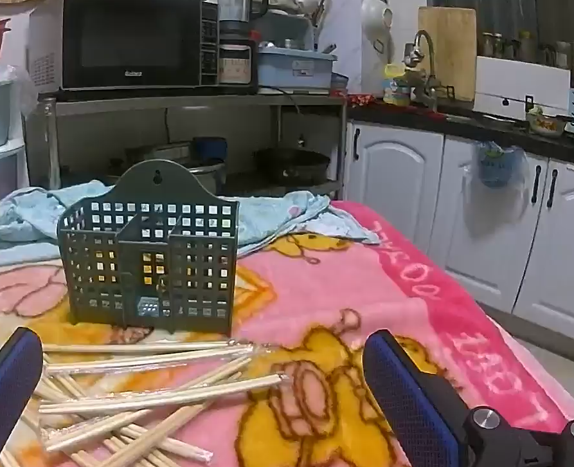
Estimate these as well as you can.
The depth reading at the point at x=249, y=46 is 112.3 centimetres.
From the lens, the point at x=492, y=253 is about 133.2 centimetres away.
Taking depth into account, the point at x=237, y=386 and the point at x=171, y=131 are 127.0 centimetres apart.
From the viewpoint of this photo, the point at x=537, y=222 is 118.4 centimetres away.
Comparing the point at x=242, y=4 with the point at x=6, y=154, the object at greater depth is the point at x=242, y=4.
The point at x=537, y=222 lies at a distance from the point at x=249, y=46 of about 113.0 centimetres.
